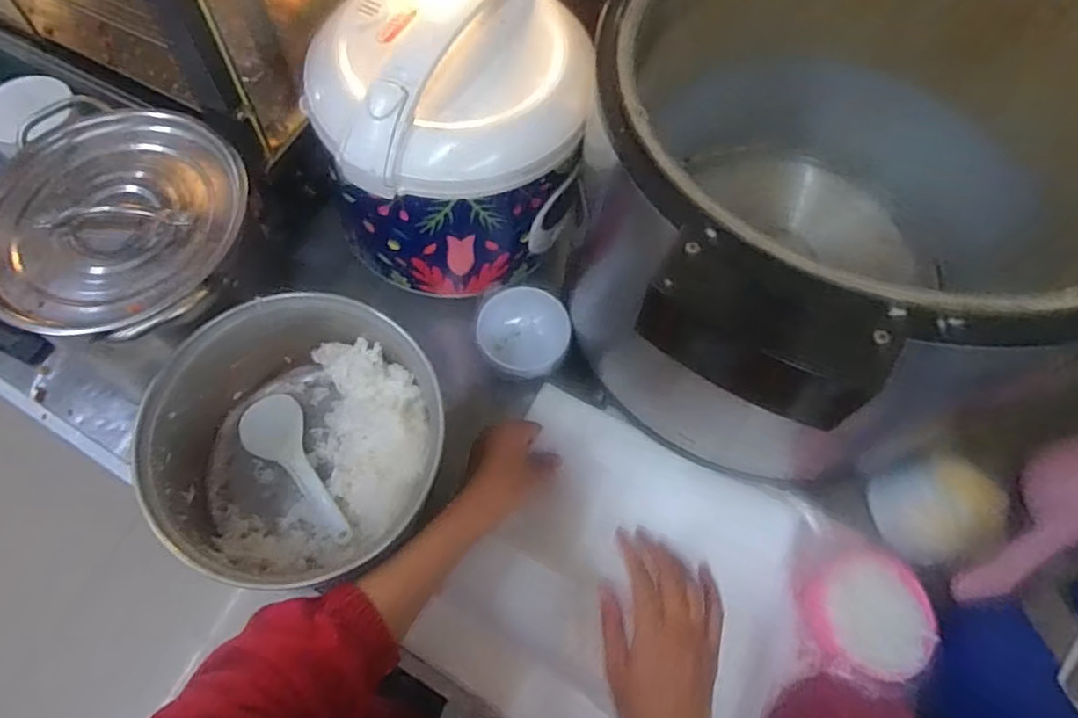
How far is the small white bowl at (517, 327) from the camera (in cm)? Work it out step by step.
Edge pixels: (474, 333), (572, 333)
Physical size: about 9.8 cm
Size in pixels = 572 - 474 = 98 px
Focal length: about 640 px
Distance from the camera = focal length * physical size / size in pixels = 640 * 9.8 / 98 = 64.0 cm
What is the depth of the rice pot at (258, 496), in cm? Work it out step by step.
Edge pixels: (133, 440), (444, 440)
Physical size: about 26.9 cm
Size in pixels = 444 - 133 = 311 px
Distance from the camera = focal length * physical size / size in pixels = 640 * 26.9 / 311 = 55.4 cm
